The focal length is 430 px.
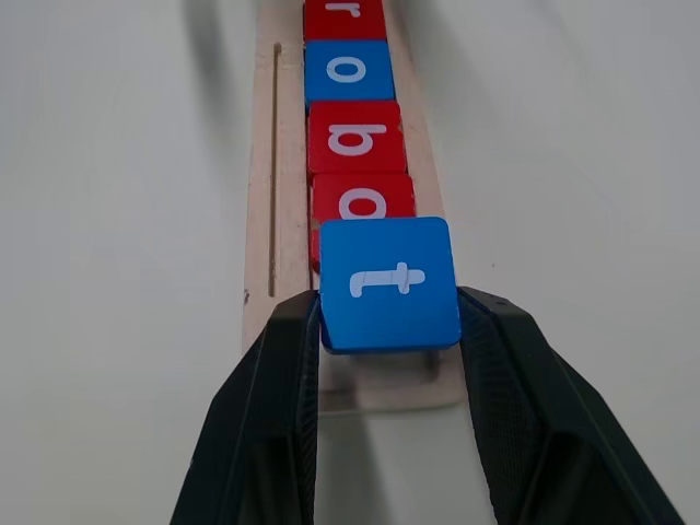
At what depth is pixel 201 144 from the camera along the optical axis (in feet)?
0.505

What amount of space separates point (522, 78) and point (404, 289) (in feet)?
0.413

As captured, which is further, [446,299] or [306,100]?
[306,100]

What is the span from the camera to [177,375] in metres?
0.121

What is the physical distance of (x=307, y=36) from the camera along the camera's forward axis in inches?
6.33

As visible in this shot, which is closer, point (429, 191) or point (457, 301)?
point (457, 301)

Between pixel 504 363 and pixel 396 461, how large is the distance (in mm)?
56

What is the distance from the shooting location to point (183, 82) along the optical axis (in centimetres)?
16.7

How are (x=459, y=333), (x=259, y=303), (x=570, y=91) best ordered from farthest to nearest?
(x=570, y=91)
(x=259, y=303)
(x=459, y=333)

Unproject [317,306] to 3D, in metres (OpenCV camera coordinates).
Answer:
(-0.006, 0.010, 0.093)

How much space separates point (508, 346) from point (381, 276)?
0.110ft

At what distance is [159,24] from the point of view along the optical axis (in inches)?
7.10

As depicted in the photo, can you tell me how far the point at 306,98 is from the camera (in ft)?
0.484

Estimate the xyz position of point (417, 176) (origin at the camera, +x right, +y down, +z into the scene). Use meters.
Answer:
(0.025, -0.029, 0.146)

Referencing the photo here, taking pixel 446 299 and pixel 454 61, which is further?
pixel 454 61

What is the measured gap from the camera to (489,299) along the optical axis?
89 millimetres

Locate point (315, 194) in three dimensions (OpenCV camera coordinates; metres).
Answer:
(-0.009, -0.020, 0.127)

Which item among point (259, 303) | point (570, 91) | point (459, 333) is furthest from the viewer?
point (570, 91)

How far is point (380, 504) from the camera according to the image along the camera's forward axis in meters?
0.109

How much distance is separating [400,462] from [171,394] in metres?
0.065

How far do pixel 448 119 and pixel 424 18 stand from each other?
2.25 inches

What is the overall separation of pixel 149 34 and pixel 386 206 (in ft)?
0.436

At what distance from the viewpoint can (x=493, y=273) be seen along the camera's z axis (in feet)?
0.440
